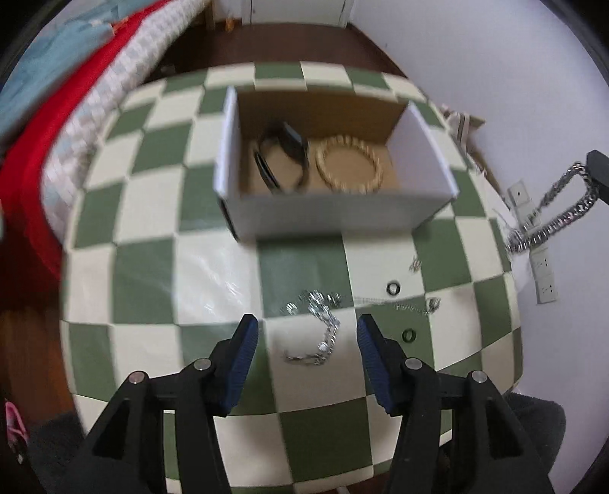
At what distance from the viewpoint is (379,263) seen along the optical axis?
208 mm

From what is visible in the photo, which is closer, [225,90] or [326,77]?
[225,90]

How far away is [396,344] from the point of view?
0.09 meters

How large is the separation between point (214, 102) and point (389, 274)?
0.30 meters

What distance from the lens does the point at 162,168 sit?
0.21m

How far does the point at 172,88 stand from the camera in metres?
0.25

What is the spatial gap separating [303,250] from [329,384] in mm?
117

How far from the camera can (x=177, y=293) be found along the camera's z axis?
175mm

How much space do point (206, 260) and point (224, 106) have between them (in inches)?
8.11

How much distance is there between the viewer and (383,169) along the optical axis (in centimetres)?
24.0

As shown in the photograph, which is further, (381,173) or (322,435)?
(381,173)

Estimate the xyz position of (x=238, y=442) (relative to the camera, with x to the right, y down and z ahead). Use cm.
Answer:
(-5.8, 15.7, 14.5)

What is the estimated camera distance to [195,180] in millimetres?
207

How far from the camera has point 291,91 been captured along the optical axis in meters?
0.17

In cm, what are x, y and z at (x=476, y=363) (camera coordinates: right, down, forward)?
(19.3, 12.0, 19.3)

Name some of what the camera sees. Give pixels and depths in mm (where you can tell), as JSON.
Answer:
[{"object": "wooden bead bracelet", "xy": [350, 165]}, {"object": "checkered desk", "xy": [152, 266], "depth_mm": 178}, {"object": "heavy silver link chain", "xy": [562, 222]}, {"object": "black band", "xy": [284, 156]}, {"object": "thin silver chain", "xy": [333, 324]}, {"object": "open cardboard box", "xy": [335, 213], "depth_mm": 170}]

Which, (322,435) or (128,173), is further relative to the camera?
(128,173)

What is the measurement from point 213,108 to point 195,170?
0.11 m
